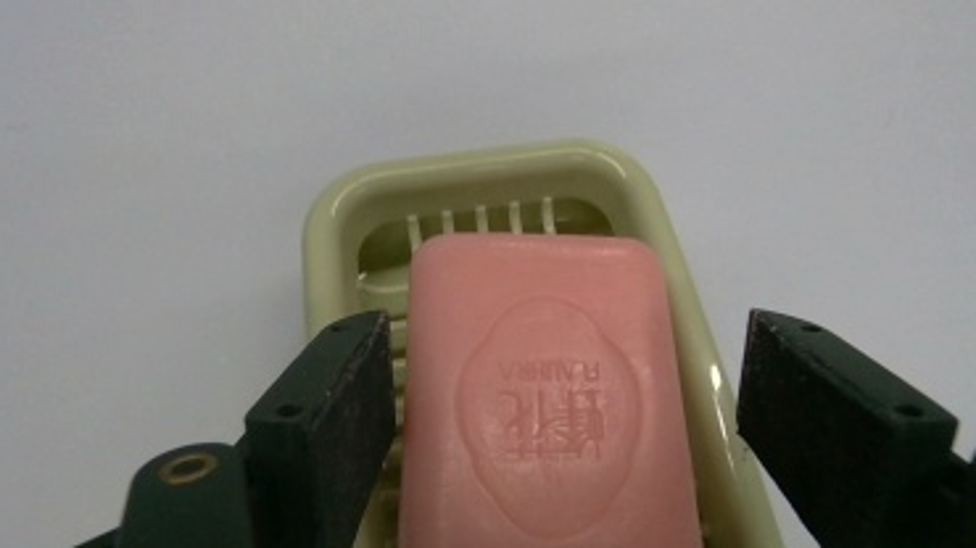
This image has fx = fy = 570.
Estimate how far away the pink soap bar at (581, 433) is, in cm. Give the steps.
True size ≈ 4.3 cm
Edges: (404, 433), (684, 433)
Apparent size = 684 - 404 = 280 px
Depth = focal length · true size / apparent size = 570 · 4.3 / 280 = 8.8 cm
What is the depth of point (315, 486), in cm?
6.6
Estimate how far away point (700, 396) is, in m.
0.120
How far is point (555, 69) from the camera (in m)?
0.191
